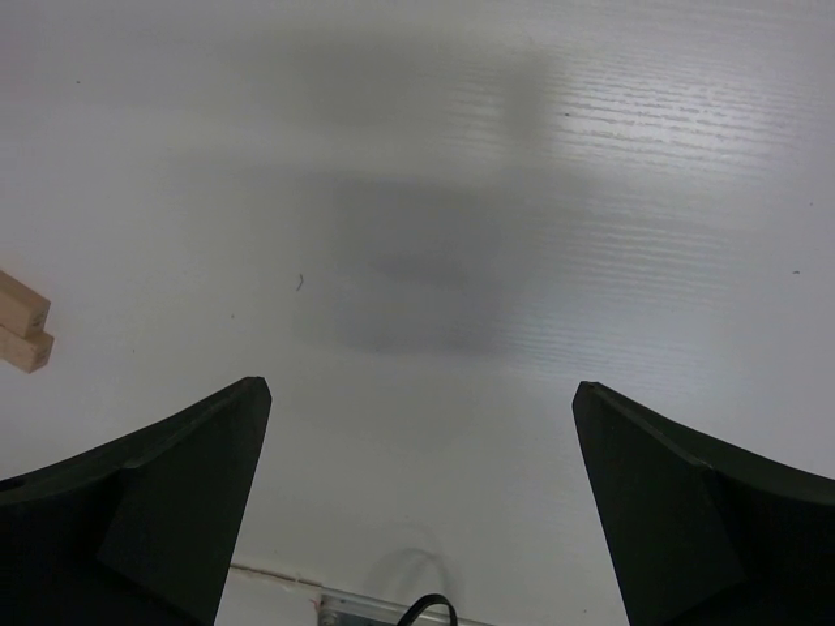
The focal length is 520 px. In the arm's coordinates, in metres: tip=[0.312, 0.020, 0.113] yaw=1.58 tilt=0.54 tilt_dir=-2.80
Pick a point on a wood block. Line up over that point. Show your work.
Wood block: at (28, 352)
Going straight down, the gripper lands at: (466, 276)
Offset right in the image ≈ -0.278 m
Offset up in the image ≈ -0.059 m
Image right, in the arm's axes = (cos(yaw), sin(yaw)) = (cos(1.58), sin(1.58)) = (-0.009, 1.000)
Image up, in the arm's axes = (-sin(yaw), cos(yaw)) = (-1.000, -0.009)
Move = offset right * image right + offset up * image up = -0.278 * (-0.009, 1.000) + (-0.059) * (-1.000, -0.009) = (0.062, -0.277) m
New position = tip + move = (0.312, 0.020) + (0.062, -0.277) = (0.374, -0.257) m
Length of the move = sqrt(0.062^2 + (-0.277)^2) = 0.284 m
Lined up to begin with (within 0.02 m)? 0.284 >= 0.02, so no
